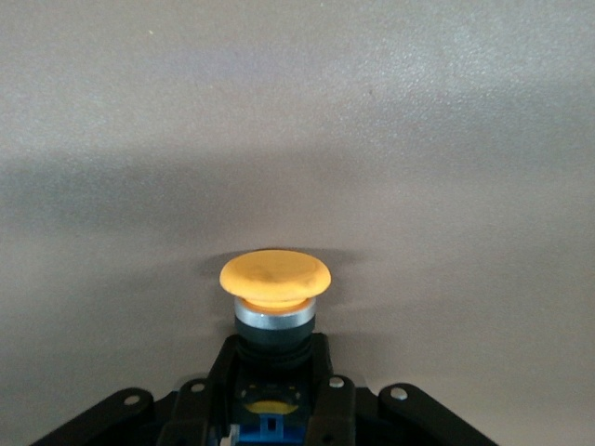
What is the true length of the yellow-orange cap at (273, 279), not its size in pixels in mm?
39
